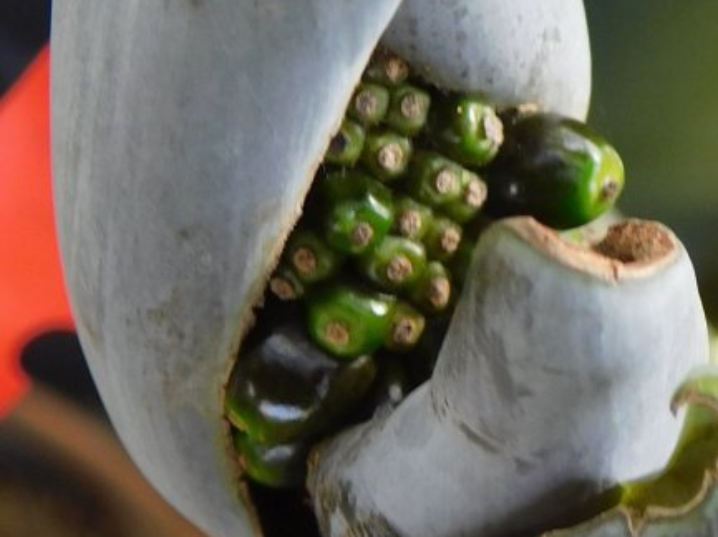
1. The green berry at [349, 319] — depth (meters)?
0.142 meters.
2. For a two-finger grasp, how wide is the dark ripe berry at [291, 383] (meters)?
0.010 meters.
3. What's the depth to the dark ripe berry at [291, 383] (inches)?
5.7 inches.
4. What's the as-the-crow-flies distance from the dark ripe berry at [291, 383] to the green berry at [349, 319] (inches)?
0.3 inches.
